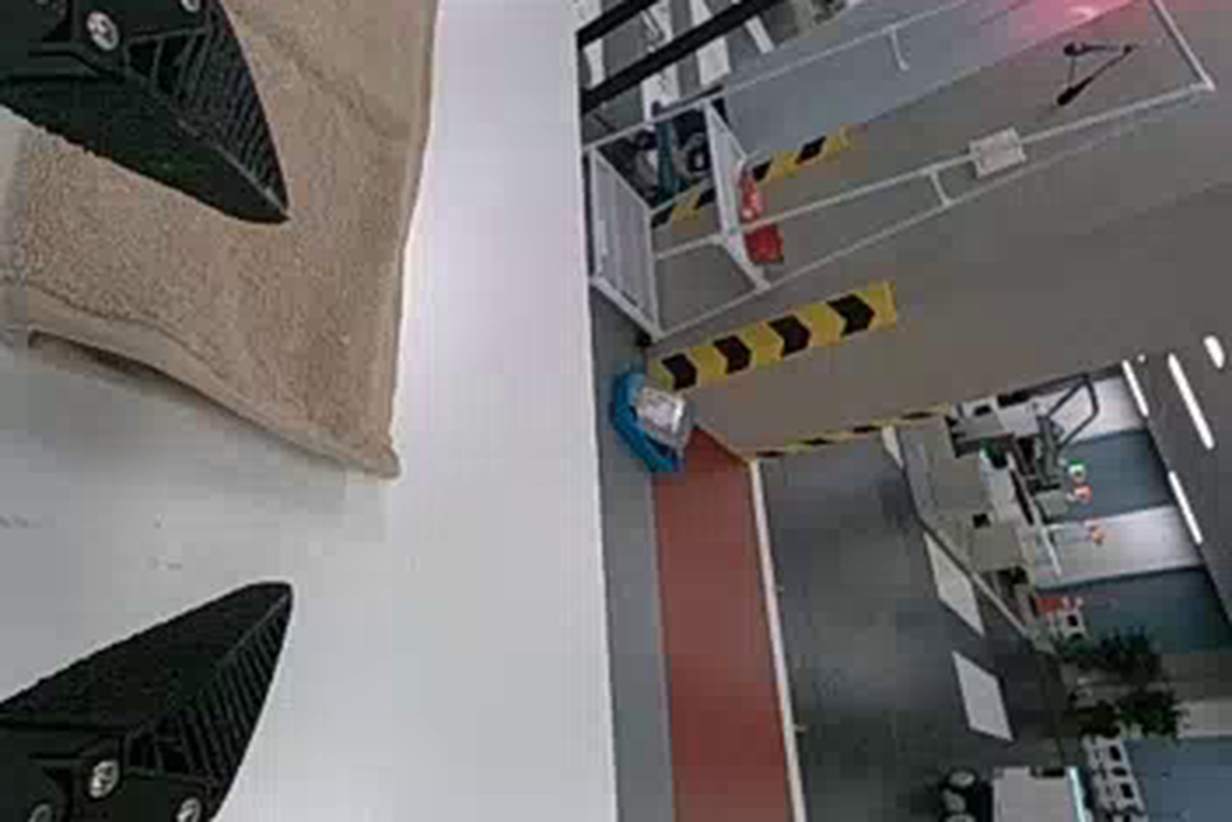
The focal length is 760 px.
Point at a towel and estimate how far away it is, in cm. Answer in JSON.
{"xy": [194, 295], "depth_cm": 26.7}
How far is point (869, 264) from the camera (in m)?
2.190
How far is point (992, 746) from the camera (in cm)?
590.6
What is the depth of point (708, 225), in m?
2.611
